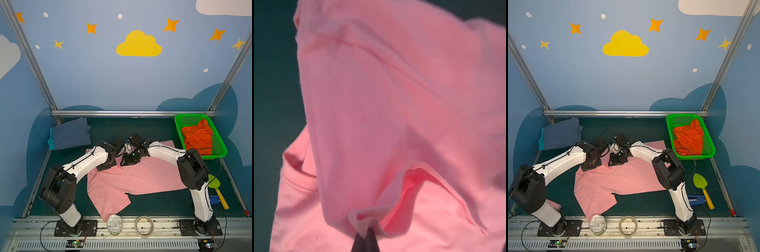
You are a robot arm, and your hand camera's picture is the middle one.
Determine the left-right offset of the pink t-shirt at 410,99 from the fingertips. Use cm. Right 4.5 cm
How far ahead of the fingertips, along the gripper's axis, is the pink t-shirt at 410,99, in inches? 3.5 in
